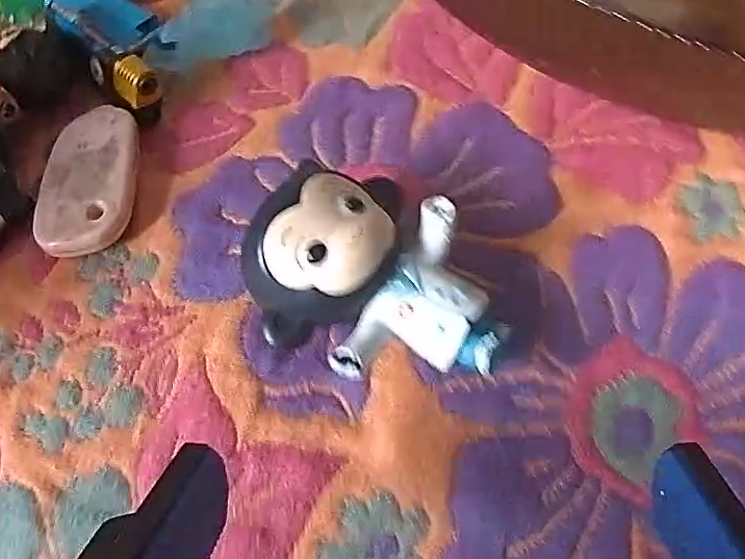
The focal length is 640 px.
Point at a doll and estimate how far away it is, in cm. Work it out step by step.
Pixel: (326, 254)
Opposite edges: (242, 251), (487, 303)
Apparent span = sqrt((487 - 242)**2 + (303 - 251)**2) = 250 px
Actual span ~ 5.9 cm
Distance from the camera = focal length * actual span / apparent span = 640 * 5.9 / 250 = 15.1 cm
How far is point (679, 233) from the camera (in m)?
0.191
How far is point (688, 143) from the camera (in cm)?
21.2
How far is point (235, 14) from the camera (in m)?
0.210
